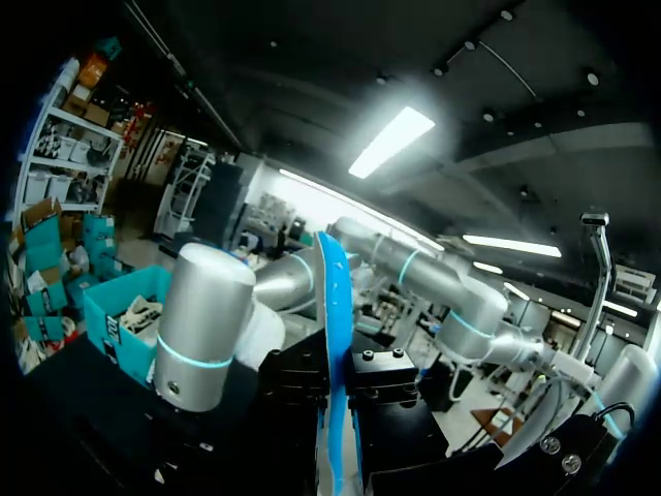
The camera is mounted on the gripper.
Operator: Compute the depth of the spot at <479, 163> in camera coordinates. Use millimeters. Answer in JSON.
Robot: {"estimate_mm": 2013}
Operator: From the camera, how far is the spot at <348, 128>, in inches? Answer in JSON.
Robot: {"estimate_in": 120.8}
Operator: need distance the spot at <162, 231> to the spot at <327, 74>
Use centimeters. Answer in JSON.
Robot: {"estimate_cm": 376.6}
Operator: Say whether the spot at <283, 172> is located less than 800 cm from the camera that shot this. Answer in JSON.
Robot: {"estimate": true}
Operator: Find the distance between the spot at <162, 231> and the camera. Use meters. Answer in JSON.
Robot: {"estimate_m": 3.093}
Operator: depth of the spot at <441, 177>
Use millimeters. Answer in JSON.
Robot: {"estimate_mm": 3109}
